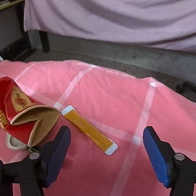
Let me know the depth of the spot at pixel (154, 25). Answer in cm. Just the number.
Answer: 69.8
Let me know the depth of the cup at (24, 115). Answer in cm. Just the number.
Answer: 13.1
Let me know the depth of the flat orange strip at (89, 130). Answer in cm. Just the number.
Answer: 15.2
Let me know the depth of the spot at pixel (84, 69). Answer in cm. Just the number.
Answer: 22.4
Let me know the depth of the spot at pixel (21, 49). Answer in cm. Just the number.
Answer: 126.4
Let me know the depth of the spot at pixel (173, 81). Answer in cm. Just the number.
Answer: 92.0
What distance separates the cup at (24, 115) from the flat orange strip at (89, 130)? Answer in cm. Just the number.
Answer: 7.2
